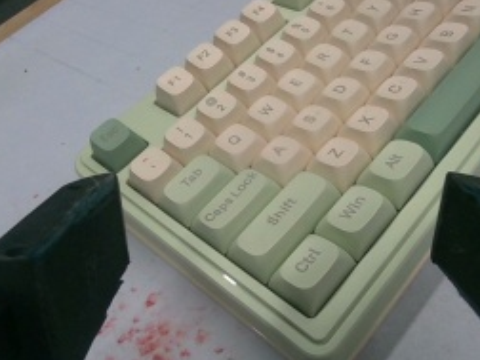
Depth-wise, of the Ctrl key at [307, 277] and the keyboard, the nearer is the Ctrl key.
The span of the Ctrl key at [307, 277] from edge to edge is 0.022 m.
Taking depth into account, the green space bar at [437, 124] and the keyboard at [284, 151] are 0.054 m apart.
Looking through the camera, the green space bar is about 0.144 m away.
